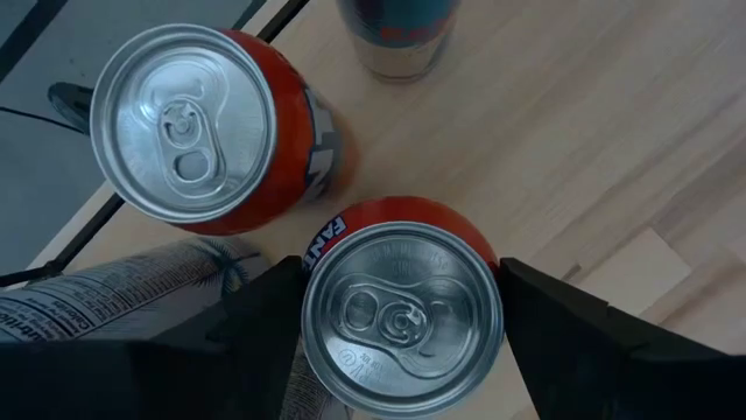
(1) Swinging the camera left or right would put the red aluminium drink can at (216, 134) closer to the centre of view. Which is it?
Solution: left
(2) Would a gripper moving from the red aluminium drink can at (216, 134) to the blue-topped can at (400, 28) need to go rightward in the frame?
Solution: yes
